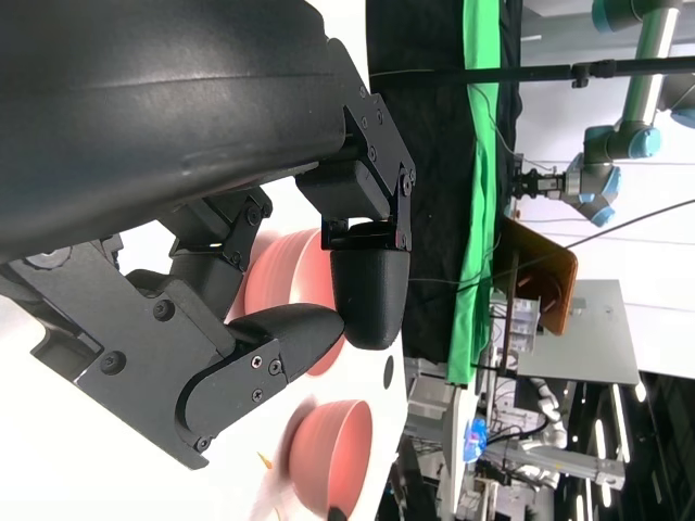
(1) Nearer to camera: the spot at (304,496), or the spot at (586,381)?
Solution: That's the spot at (304,496).
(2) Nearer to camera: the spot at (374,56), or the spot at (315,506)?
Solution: That's the spot at (315,506).
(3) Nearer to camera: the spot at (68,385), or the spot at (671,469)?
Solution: That's the spot at (68,385).
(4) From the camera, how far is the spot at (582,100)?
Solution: Approximately 204.7 cm.
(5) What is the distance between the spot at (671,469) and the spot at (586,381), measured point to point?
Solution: It's about 371.6 cm.
